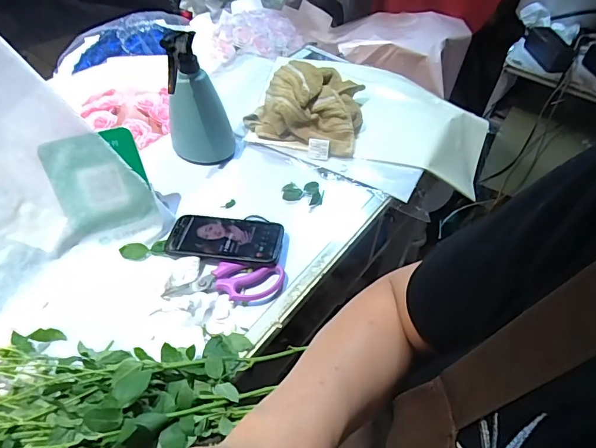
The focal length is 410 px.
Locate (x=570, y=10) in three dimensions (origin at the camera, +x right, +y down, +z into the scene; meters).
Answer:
(0.689, -0.538, 1.014)

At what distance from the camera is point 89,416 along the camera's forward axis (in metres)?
0.402

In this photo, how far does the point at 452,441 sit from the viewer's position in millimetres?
221

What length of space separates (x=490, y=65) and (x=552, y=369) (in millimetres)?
1478

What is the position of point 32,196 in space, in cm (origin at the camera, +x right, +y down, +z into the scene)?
(-33.5, -3.5, 52.6)

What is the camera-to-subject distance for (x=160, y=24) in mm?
1327

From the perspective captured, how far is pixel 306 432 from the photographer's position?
219 mm

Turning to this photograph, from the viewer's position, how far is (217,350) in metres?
0.494

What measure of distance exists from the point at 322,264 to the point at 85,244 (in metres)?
0.327

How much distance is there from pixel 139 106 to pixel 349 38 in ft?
1.723

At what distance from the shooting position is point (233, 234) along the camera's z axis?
58.3 cm

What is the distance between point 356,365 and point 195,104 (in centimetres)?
48.5

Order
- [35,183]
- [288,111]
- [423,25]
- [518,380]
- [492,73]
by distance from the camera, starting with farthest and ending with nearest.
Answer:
[492,73] > [423,25] > [288,111] > [35,183] > [518,380]

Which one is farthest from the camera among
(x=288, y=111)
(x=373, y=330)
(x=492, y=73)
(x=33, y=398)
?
(x=492, y=73)

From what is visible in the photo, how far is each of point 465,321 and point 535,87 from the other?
3.348ft

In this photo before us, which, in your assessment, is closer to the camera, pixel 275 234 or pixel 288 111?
pixel 275 234

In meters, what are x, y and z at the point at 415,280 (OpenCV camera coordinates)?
(0.090, 0.043, 0.310)

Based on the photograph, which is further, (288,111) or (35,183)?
(288,111)

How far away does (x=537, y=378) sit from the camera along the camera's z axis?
0.631 ft

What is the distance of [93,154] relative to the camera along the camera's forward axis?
0.532 metres

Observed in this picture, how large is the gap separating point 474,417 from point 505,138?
1048 millimetres

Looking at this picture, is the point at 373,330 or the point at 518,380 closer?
the point at 518,380

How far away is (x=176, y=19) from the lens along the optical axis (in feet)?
4.439
